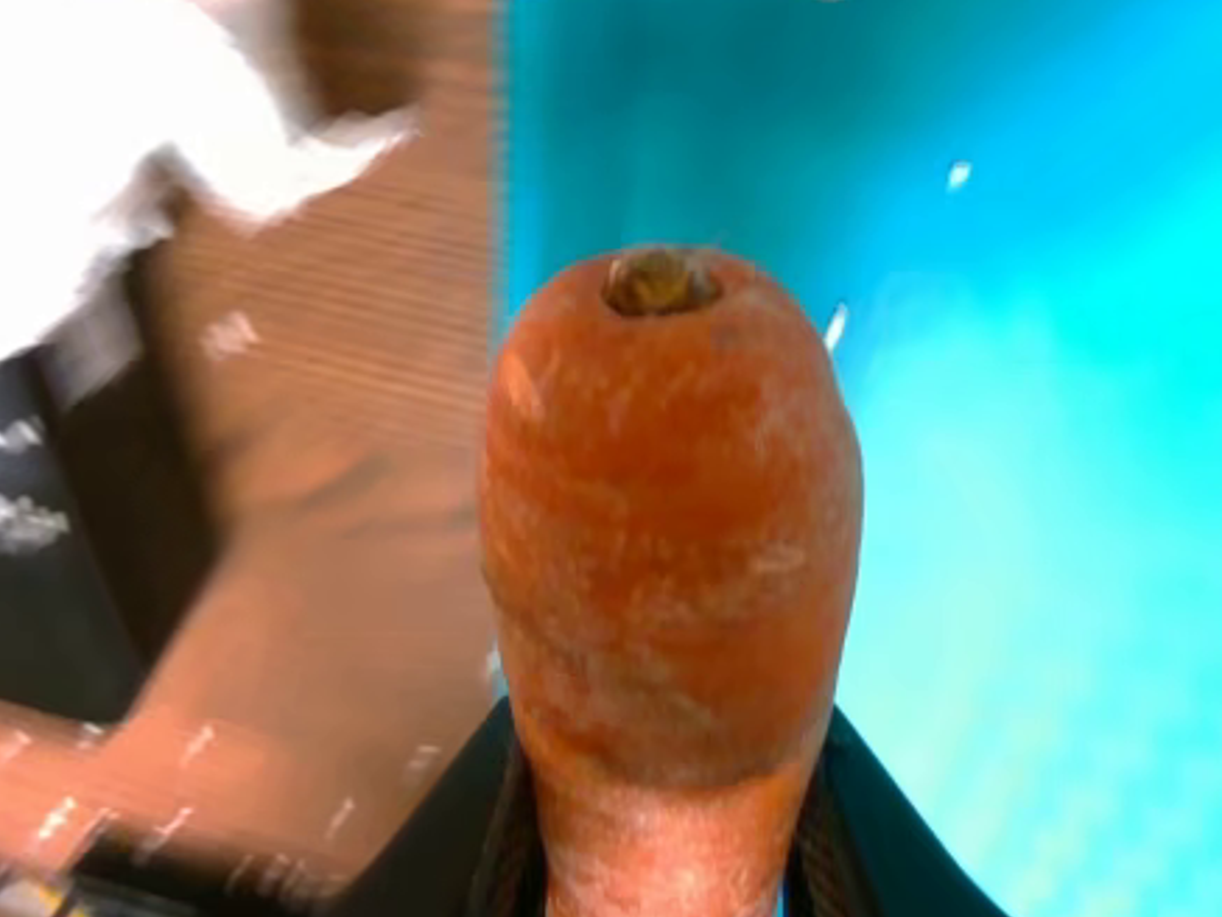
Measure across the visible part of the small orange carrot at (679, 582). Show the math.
Physical size ≈ 2.9 cm
Opposite edges: (487, 582), (854, 582)
Size in pixels = 854 - 487 = 367 px
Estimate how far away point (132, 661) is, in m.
0.188
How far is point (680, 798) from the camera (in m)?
0.070
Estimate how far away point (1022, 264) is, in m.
0.132
